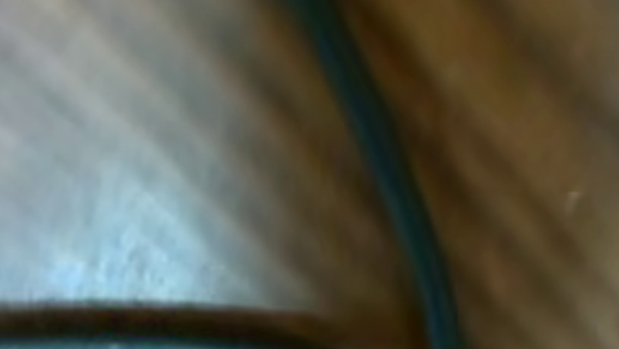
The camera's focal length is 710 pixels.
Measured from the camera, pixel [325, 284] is 8 cm away.
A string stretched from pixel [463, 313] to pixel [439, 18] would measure 3 cm.
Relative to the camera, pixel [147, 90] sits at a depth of 7 cm.
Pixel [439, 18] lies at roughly 7 cm from the camera.
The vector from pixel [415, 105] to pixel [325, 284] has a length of 2 cm.
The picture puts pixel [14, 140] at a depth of 8 cm.
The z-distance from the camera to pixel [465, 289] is 8 cm.
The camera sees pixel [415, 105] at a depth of 7 cm.
